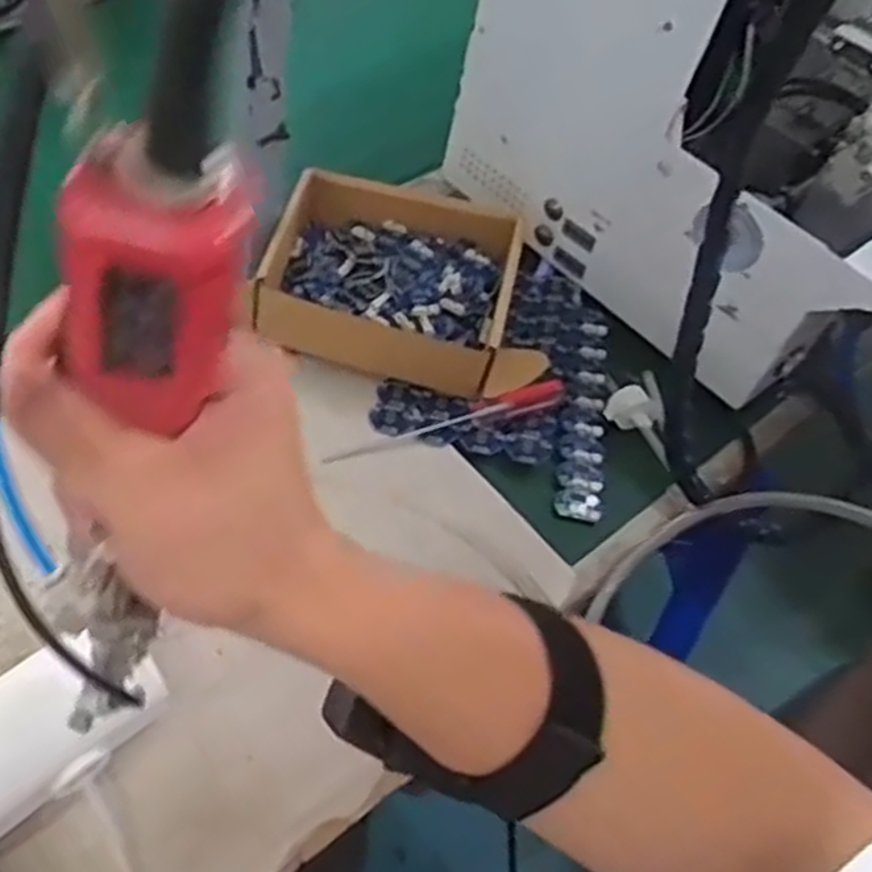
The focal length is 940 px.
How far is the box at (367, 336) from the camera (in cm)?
66.5
